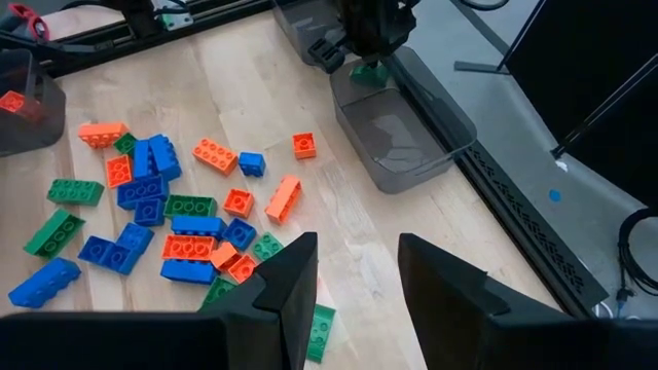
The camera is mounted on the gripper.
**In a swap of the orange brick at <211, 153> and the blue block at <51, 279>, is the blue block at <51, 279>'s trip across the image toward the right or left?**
right

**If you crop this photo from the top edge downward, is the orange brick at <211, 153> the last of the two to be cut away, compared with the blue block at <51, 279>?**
no

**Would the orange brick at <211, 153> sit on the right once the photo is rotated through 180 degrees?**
yes

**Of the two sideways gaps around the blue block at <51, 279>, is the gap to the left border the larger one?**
no

